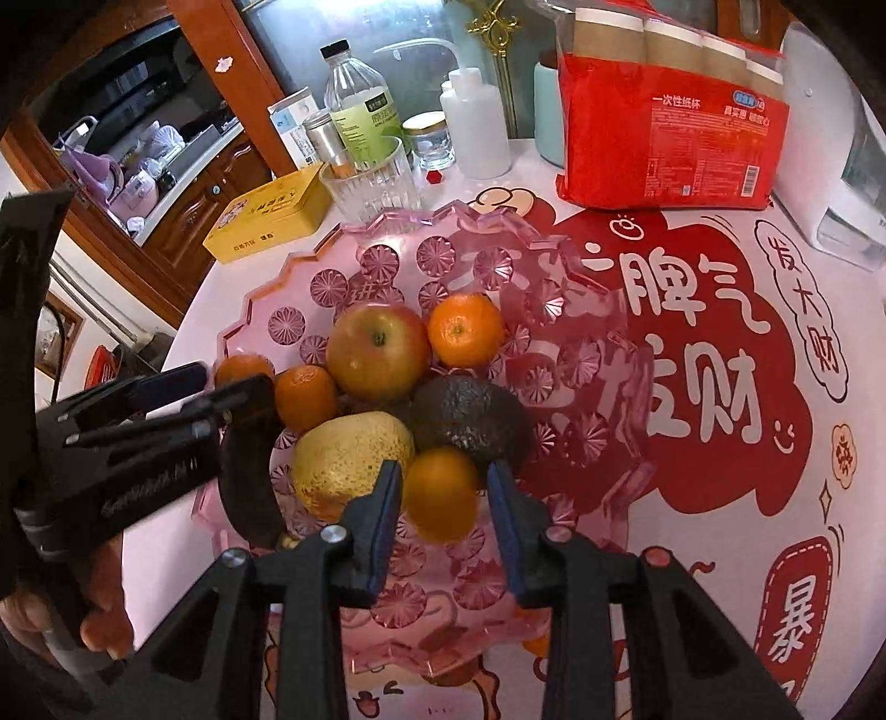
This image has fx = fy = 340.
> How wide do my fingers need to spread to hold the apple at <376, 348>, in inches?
2.5 in wide.
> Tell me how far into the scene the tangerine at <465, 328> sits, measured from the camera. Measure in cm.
19.0 cm or so.
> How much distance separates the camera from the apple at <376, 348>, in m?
It's 0.190 m away.
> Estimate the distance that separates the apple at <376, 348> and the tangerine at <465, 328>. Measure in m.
Around 0.052 m, point to point.
